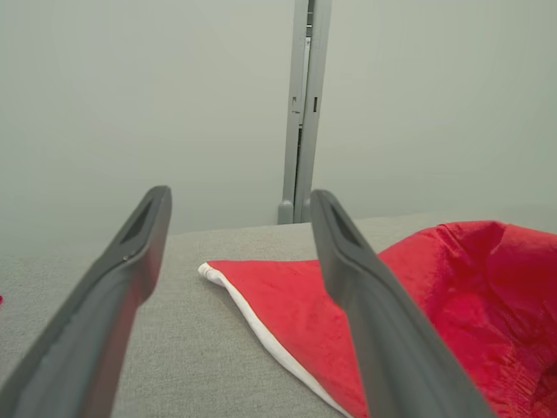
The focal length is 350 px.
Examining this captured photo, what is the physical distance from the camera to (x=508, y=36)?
886 mm

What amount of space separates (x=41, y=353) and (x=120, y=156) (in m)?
0.748

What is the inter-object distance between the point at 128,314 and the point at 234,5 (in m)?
0.743

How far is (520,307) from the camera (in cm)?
29.5

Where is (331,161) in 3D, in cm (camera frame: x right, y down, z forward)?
(12.8, -11.7, 89.2)

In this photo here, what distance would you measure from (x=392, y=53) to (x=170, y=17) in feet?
1.645

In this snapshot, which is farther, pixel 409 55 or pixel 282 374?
pixel 409 55

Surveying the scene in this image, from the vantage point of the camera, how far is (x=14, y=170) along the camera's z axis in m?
0.665

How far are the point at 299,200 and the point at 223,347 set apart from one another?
0.636 m

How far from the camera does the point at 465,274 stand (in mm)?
315

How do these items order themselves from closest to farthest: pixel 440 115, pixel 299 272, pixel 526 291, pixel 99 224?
pixel 526 291
pixel 299 272
pixel 99 224
pixel 440 115

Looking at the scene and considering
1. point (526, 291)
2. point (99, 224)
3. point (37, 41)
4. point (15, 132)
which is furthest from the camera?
point (99, 224)

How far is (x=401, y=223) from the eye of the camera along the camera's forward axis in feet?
1.818

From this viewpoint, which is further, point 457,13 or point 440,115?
point 440,115

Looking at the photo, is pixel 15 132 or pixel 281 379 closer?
pixel 281 379

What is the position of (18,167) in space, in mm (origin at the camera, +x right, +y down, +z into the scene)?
(-548, -84, 665)

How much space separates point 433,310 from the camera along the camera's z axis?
30.0 centimetres

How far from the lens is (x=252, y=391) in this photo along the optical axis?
27.1 centimetres

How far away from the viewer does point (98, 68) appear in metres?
0.639

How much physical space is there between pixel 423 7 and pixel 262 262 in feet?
2.429

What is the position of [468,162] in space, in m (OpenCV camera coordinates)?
(0.512, -0.126, 1.016)

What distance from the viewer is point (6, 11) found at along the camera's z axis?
547mm

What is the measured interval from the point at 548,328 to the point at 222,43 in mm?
674
